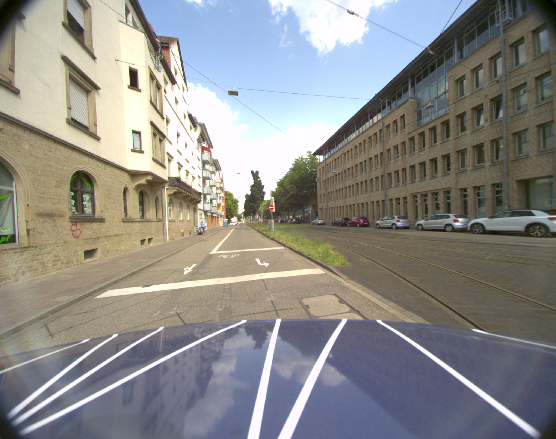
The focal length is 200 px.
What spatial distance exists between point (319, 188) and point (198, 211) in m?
31.5

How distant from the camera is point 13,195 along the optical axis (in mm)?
5593

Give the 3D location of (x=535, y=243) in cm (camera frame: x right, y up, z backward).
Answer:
(1195, -102, -910)

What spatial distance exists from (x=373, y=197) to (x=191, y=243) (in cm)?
2647

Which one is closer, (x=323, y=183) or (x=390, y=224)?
(x=390, y=224)

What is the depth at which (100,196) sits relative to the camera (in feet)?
29.0

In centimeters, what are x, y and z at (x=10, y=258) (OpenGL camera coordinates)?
(-725, -98, -526)

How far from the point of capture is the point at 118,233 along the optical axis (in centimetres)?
1001

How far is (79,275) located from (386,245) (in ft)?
42.5

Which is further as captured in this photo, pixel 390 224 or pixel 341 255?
pixel 390 224

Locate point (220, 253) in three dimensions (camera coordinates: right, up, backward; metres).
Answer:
(-3.03, -1.66, -10.15)

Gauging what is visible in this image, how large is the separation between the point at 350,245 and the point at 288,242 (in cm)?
365

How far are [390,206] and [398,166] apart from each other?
5347mm

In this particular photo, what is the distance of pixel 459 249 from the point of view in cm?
832

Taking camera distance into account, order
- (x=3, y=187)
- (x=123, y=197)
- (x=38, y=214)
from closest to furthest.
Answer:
(x=3, y=187)
(x=38, y=214)
(x=123, y=197)

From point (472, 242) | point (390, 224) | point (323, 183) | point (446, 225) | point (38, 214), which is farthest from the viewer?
point (323, 183)

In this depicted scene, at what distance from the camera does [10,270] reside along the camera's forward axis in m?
5.27

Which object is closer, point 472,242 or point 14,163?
point 14,163

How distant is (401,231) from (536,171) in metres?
8.96

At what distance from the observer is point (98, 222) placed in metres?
8.52

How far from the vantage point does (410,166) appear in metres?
23.1

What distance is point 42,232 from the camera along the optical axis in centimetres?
619

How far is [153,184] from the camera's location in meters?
14.0
